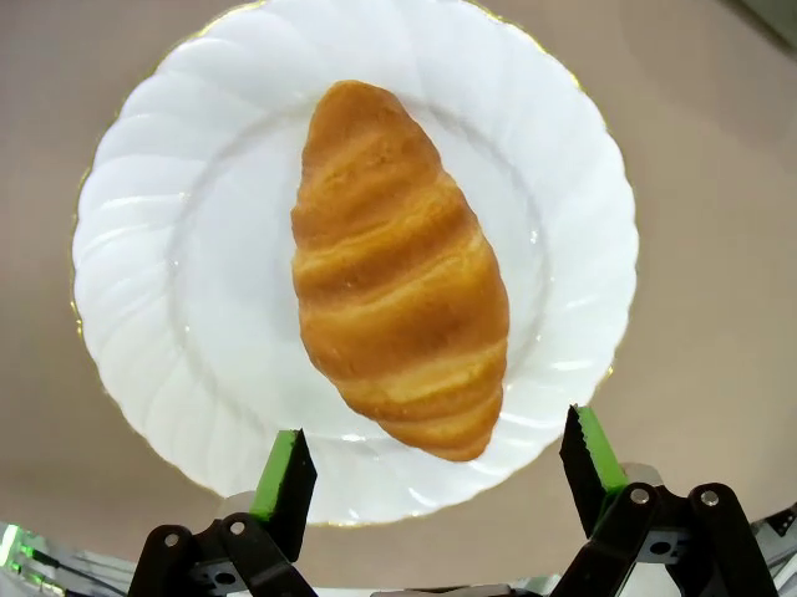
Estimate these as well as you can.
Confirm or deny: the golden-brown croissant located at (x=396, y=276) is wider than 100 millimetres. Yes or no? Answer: no
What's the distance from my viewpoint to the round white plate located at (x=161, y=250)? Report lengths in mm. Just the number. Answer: 144
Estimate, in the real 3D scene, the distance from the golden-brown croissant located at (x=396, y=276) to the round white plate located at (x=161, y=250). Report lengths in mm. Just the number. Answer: 86
